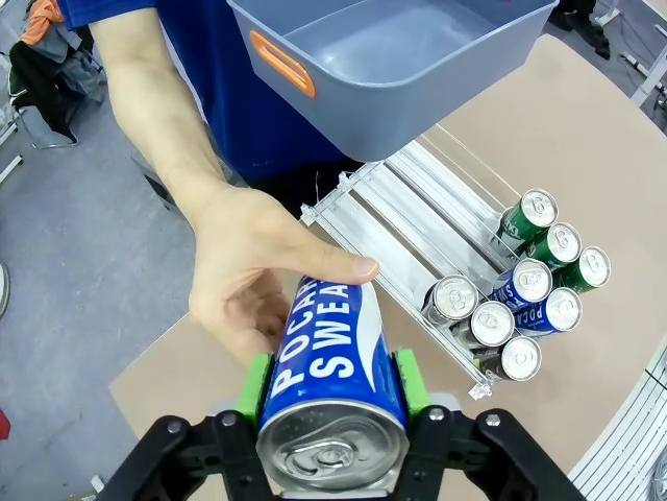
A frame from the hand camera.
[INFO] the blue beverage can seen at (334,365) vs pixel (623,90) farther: pixel (623,90)
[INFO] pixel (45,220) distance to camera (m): 1.63
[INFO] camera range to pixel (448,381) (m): 0.50
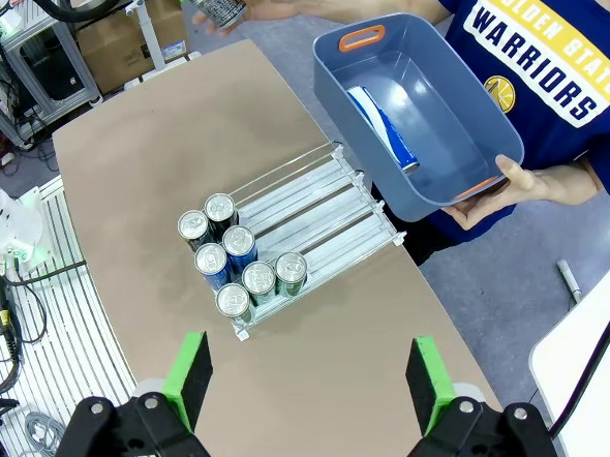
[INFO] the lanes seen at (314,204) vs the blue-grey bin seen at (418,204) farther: lanes
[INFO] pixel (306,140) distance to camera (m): 0.82
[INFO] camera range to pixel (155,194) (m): 0.76
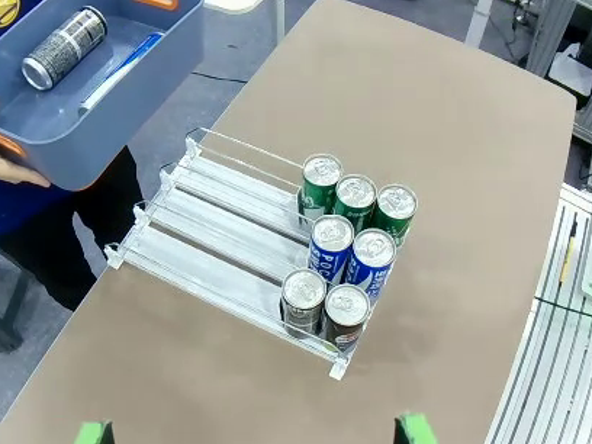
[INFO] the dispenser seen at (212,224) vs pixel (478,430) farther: dispenser seen at (212,224)
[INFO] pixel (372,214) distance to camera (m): 0.67
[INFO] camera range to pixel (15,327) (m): 1.57
